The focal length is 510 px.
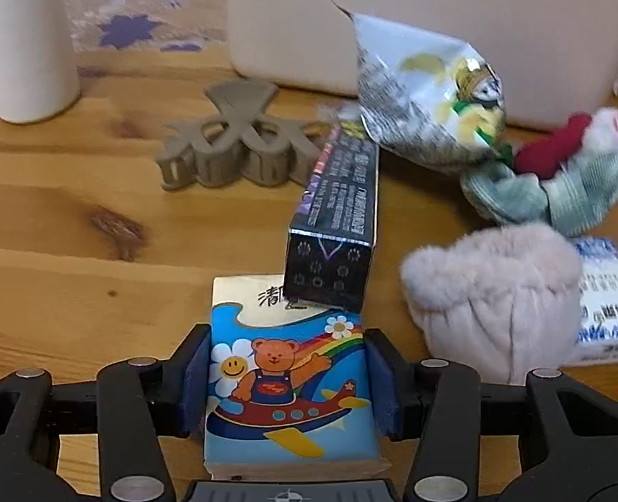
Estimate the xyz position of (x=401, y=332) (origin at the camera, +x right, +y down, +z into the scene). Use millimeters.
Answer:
(38, 33, 207)

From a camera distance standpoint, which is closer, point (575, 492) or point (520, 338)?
point (575, 492)

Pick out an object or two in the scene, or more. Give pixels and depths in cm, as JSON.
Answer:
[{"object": "pink plush pouch", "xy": [495, 300], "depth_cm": 16.1}, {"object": "dark carton", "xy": [336, 221], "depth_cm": 14.6}, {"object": "blue-white tissue pack", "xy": [612, 310], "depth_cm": 19.4}, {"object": "cartoon bear", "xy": [285, 389], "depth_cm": 13.2}, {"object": "snack bag", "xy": [430, 100], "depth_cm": 20.6}]

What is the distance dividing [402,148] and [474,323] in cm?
9.4

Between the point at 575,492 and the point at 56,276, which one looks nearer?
the point at 575,492

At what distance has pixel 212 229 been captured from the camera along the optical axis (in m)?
0.240

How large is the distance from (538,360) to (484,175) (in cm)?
8.6

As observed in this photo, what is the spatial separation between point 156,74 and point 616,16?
308mm

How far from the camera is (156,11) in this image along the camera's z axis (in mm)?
428

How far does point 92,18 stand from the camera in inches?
16.32

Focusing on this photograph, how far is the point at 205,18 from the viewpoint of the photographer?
16.38 inches

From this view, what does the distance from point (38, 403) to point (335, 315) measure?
88 millimetres

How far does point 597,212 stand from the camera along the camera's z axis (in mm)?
206

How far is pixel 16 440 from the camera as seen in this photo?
67 millimetres

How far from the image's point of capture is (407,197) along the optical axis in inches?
10.44

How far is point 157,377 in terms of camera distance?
0.106 meters

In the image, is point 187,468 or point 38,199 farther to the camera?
point 38,199

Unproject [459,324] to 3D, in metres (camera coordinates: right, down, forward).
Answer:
(0.050, 0.025, 0.167)
